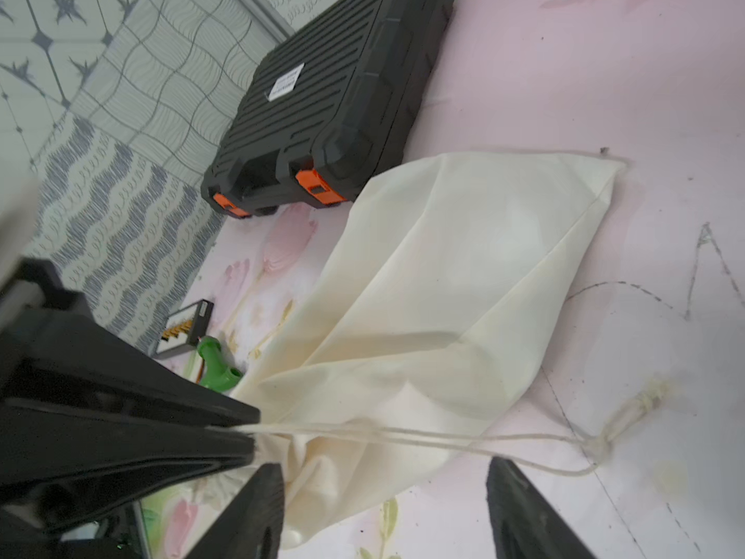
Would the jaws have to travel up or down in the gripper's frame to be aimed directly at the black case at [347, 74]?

up

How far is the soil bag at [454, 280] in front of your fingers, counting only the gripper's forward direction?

about 128 millimeters

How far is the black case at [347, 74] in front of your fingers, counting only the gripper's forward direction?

about 347 millimeters

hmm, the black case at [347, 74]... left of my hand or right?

left

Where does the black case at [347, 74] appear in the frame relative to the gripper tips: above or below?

above

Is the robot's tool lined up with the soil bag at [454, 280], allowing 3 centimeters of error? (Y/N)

N

